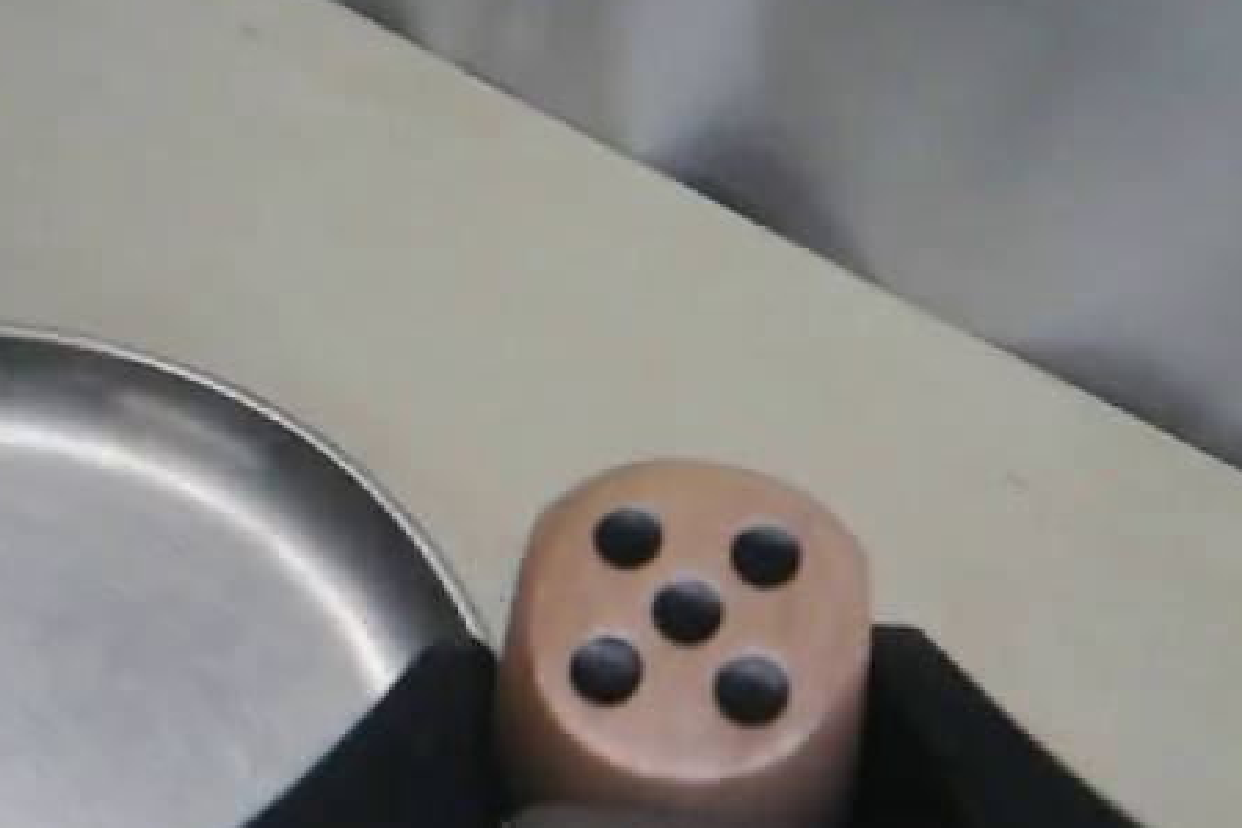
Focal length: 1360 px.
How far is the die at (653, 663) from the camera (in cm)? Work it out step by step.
True span ≈ 2.8 cm
Opposite edges: (506, 641), (866, 696)
Apparent span = sqrt((866 - 506)^2 + (696 - 641)^2) = 364 px
Distance = focal length * true span / apparent span = 1360 * 2.8 / 364 = 10.5 cm
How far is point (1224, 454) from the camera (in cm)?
43.2
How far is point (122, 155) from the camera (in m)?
0.39
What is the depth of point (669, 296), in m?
0.41
